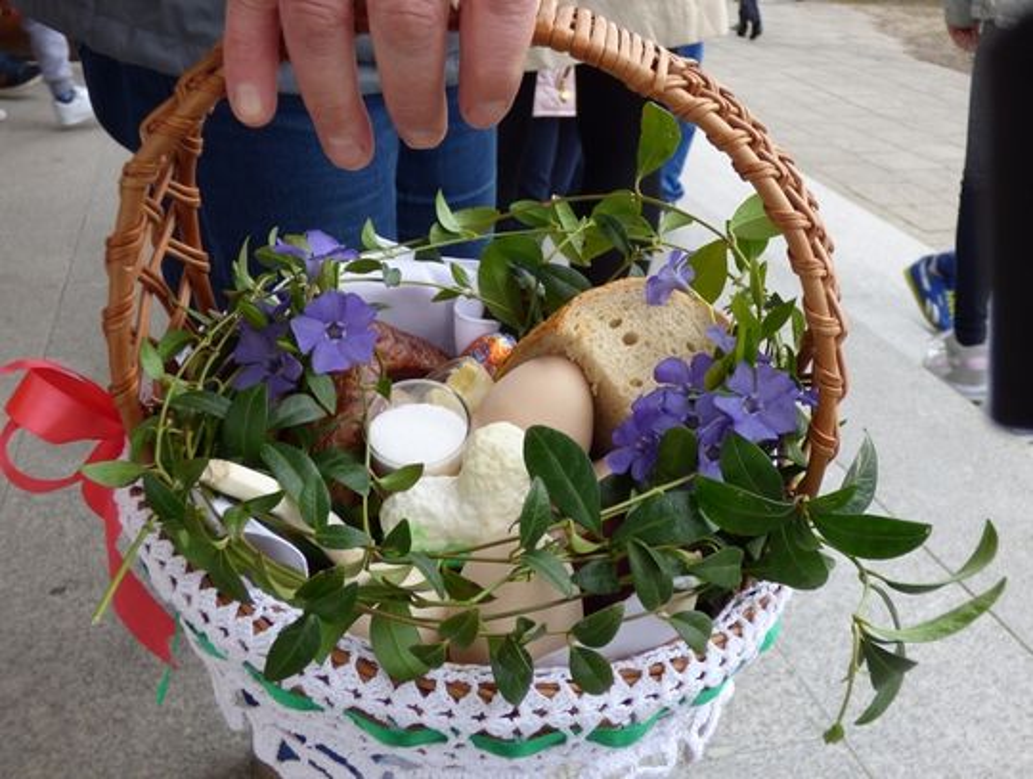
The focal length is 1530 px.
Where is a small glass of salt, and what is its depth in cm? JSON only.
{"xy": [417, 427], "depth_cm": 64.3}
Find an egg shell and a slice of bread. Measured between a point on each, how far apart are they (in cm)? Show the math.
Egg shell: at (542, 399), depth ~ 63.4 cm
Slice of bread: at (618, 343), depth ~ 64.6 cm
Offset across the image ~ 4.0 cm
Depth offset = 64.6 - 63.4 = 1.2 cm
Distance = sqrt(offset across the image**2 + depth offset**2) = sqrt(4.0**2 + 1.2**2) = 4.2 cm
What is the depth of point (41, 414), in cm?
62.2
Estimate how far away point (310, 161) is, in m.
0.79
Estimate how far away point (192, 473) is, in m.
0.55
